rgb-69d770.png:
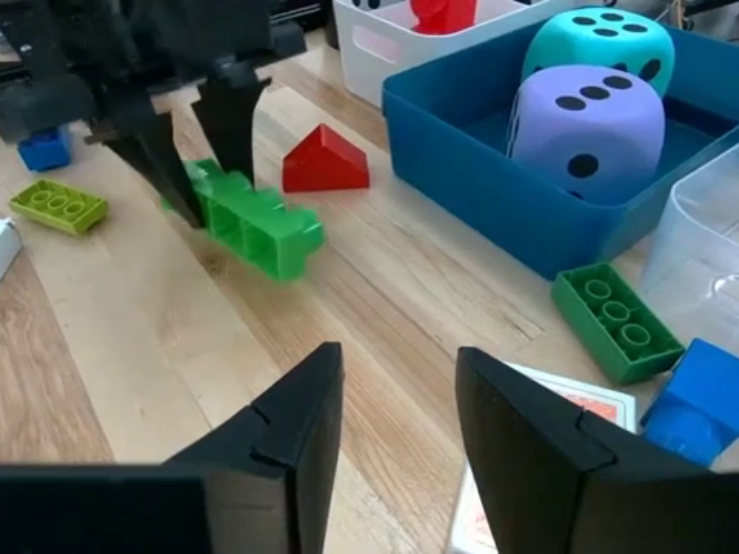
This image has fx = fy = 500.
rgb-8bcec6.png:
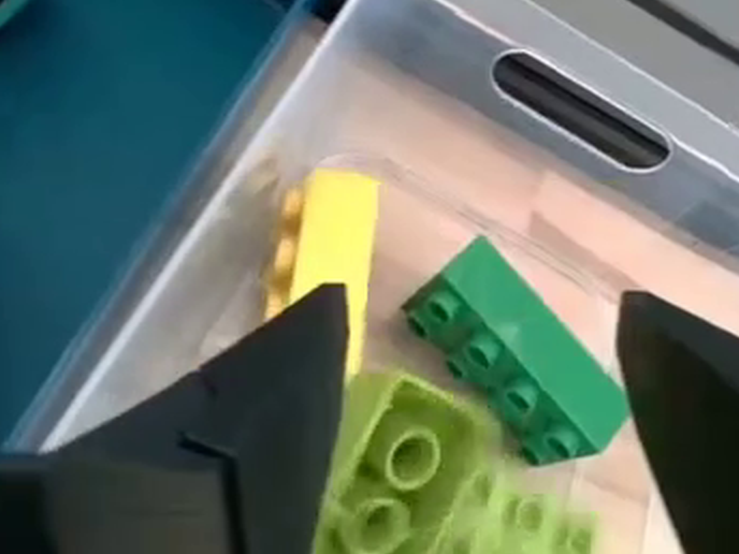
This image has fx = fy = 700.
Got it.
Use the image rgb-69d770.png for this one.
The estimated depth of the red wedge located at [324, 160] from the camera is 14.1 inches.
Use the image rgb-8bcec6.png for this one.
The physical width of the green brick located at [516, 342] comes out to 1.2 inches.
